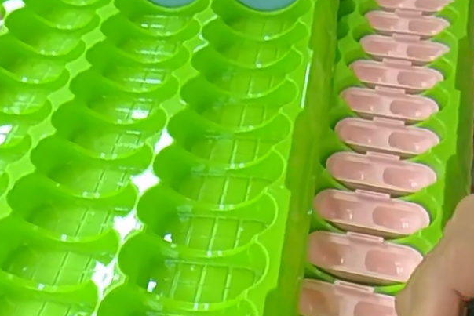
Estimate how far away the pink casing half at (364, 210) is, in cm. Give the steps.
Edge pixels: (313, 204), (429, 223)
True size ≈ 6.9 cm
Apparent size = √((429 − 313)² + (223 − 204)²) = 118 px
Focal length ≈ 570 px
Distance = focal length × true size ÷ apparent size = 570 × 6.9 ÷ 118 = 33.3 cm
